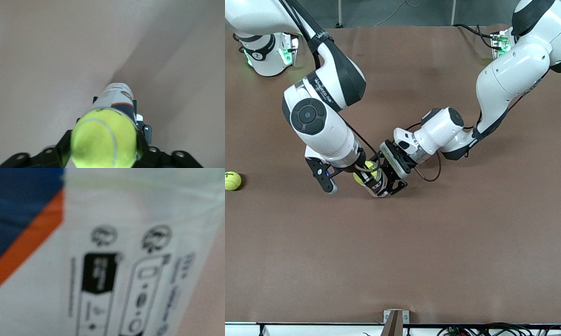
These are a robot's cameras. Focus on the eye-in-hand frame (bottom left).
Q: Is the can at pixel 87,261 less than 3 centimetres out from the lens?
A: No
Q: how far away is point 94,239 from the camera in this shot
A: 6.2 centimetres
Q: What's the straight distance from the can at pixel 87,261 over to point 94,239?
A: 0.5 centimetres
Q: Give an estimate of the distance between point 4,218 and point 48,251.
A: 1.2 centimetres
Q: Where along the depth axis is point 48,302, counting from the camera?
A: 6.9 centimetres
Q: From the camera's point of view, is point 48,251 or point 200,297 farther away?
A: Point 200,297
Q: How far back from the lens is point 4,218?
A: 6.0 centimetres
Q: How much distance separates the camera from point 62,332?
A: 7.3 centimetres
